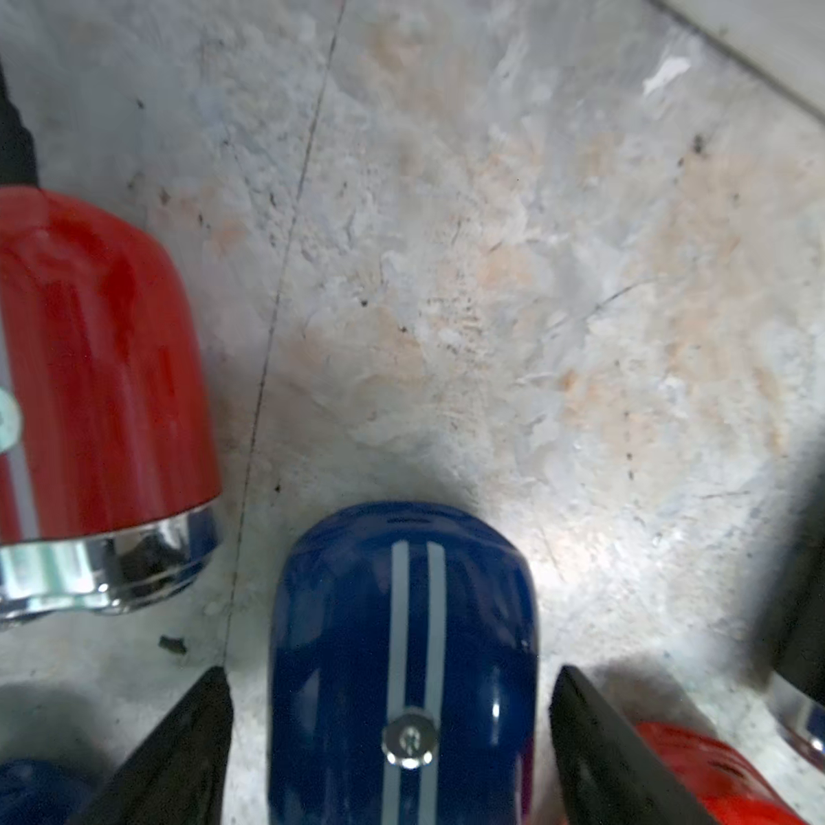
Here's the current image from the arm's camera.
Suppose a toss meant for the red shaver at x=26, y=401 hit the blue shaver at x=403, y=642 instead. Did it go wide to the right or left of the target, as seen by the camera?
Right
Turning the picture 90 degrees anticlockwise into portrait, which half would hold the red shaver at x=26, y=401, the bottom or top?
Bottom
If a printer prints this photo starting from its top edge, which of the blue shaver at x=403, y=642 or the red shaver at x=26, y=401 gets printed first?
The red shaver
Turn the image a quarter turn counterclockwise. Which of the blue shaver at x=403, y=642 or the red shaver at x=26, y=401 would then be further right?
The blue shaver
